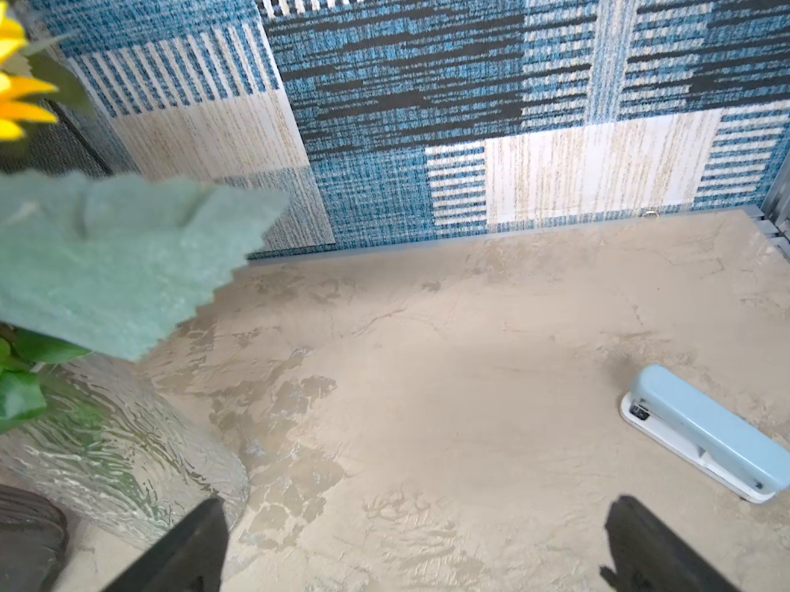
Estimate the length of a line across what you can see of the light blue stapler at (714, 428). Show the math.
Real size ≈ 4.7 cm
Edges: (692, 463), (727, 410)
Size in the image = √((727 − 692)² + (463 − 410)²) = 64 px
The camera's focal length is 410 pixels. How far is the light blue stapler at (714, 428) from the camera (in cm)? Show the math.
Distance from the camera = focal length × real size / size in the image = 410 × 4.7 / 64 = 30.1 cm
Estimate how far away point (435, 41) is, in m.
0.41
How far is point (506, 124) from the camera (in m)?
0.46
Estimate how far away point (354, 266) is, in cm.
51.8
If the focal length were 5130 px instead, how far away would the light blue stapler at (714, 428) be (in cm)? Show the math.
Distance from the camera = focal length × real size / size in the image = 5130 × 4.7 / 64 = 376.7 cm
